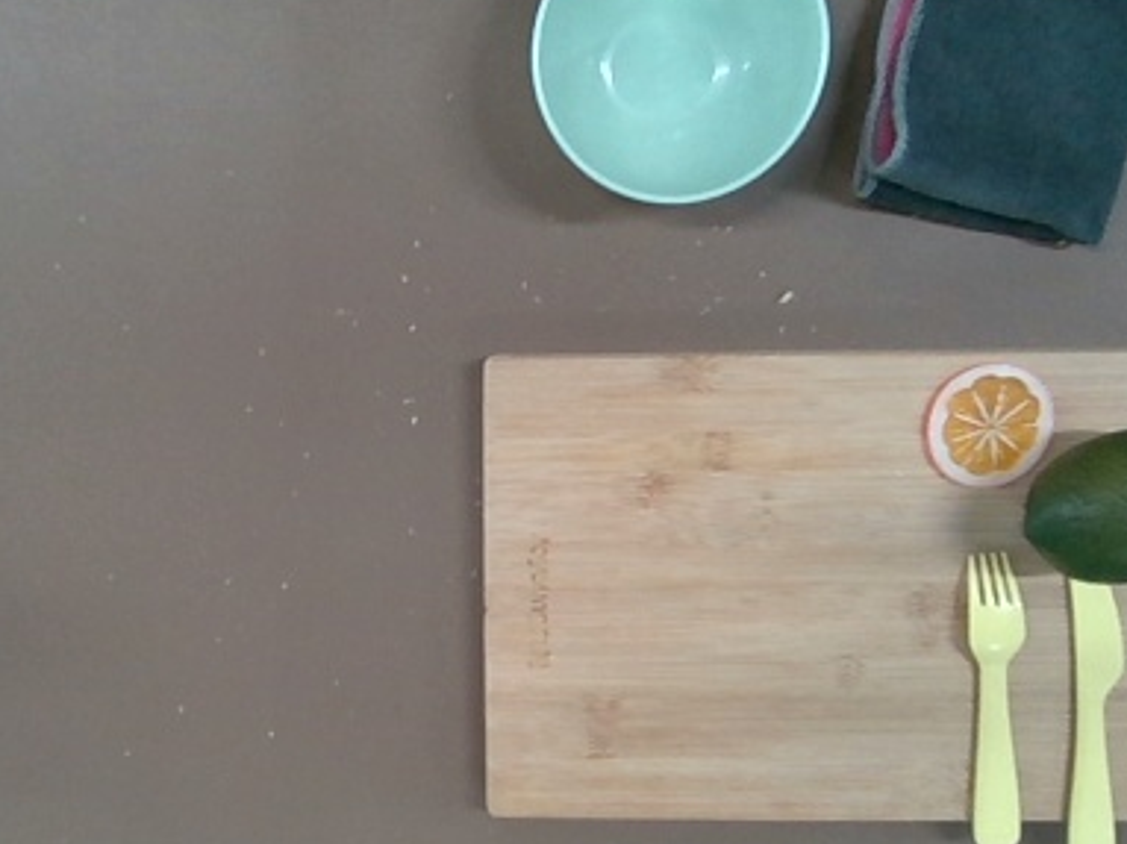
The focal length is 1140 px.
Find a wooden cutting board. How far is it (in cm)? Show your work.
Pixel: (731, 545)
Edges: (844, 354), (844, 819)
Apparent span = 819 - 354 = 465 px
True span ~ 23.5 cm
Depth = focal length * true span / apparent span = 1140 * 23.5 / 465 = 57.6 cm
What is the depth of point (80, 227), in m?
0.547
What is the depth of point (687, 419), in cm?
53.4
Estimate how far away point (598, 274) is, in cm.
53.5
